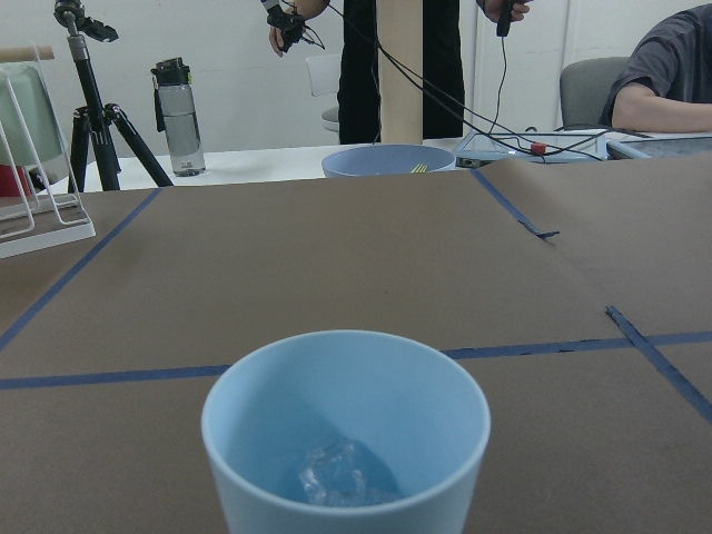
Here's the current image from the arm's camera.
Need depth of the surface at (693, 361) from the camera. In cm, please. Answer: 28.9 cm
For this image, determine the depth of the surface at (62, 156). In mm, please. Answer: 537 mm
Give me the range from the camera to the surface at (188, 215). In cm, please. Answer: 55.7 cm
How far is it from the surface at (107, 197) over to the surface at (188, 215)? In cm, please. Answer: 14.8 cm
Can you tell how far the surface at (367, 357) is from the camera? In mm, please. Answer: 171 mm
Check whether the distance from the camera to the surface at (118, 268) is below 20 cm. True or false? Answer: False
